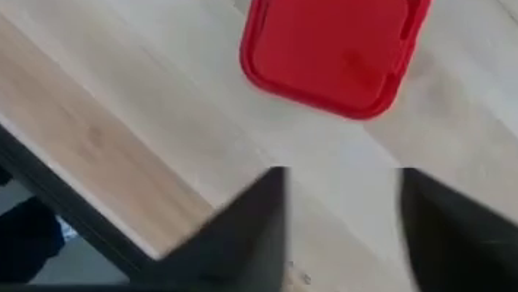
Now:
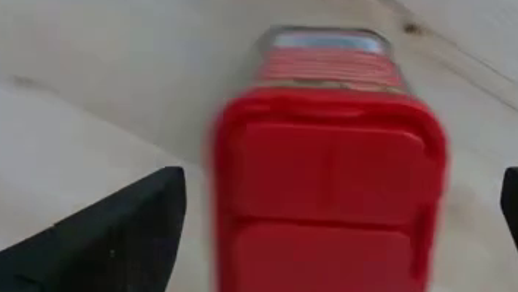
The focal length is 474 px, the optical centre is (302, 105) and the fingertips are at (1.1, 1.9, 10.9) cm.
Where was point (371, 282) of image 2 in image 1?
[370, 33]
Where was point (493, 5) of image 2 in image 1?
out of view
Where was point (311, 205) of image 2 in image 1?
out of view
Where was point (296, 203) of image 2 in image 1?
out of view
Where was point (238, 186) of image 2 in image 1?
out of view
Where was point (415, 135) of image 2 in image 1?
out of view
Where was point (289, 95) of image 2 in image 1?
out of view
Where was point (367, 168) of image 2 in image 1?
out of view
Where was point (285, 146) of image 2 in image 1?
out of view
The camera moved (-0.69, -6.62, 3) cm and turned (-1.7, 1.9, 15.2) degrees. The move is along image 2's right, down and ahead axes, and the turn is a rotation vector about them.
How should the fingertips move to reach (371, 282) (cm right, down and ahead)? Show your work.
Same point in image 1: (370, 33)
Lens distortion: small
Corrected for the turn = (370, 33) rotated by (1.7, -1.9, -15.2) degrees = (331, 6)
Parallax in y = 6 - 282 = -276 px
Pixels from centre = 6 - 105 = -99 px
Depth = (focal length * move down - pixels from centre * move ahead) / parallax = (474 * (-6.62) - (-99) * 3) / (-276) = (-3137.88 - (-297)) / (-276) = -2840.88 / (-276) = 10.3 cm
Right of the camera = (x - centre x) * depth / focal length = (371 - 302) * 10.3 / 474 = 1.5 cm
Down from the camera = (y - centre y) * depth / focal length = (282 - 105) * 10.3 / 474 = 3.8 cm
From the fingertips = (right, down, depth) - fingertips = (1.5, 3.8, 10.3) - (1.1, 1.9, 10.9) = (0.4, 1.9, -0.6) cm
Between the fingers? maybe
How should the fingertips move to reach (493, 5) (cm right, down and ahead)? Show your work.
Same point in image 1: out of view, so can't triangulate
Depth by eye: about 16.3 cm
Right of the camera = (x - centre x) * depth / focal length = (493 - 302) * 16.3 / 474 = 6.6 cm
Down from the camera = (y - centre y) * depth / focal length = (5 - 105) * 16.3 / 474 = -3.4 cm
From the fingertips = (right, down, depth) - fingertips = (6.6, -3.4, 16.3) - (1.1, 1.9, 10.9) = (5.5, -5.3, 5.4) cm
Between the fingers? no
